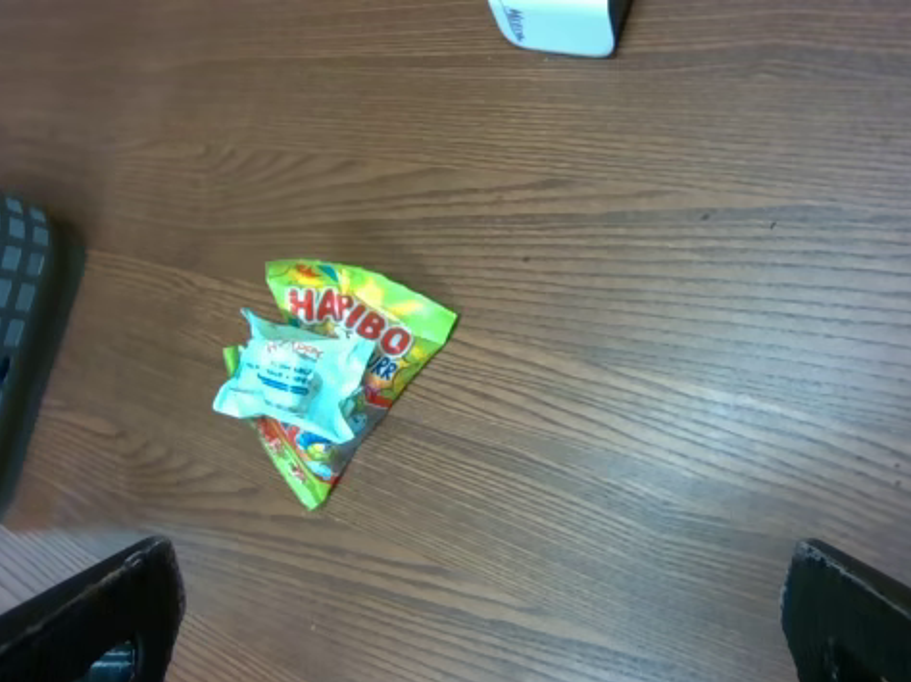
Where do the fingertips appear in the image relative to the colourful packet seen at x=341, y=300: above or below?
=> In the image, the fingertips are below the colourful packet seen at x=341, y=300.
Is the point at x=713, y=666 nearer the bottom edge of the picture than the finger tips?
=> Yes.
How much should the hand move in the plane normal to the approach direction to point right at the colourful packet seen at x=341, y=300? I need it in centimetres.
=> It's 10.2 centimeters to the left and 8.9 centimeters down in the gripper's frame.
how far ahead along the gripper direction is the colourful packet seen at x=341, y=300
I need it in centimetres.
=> 35.1 centimeters ahead.
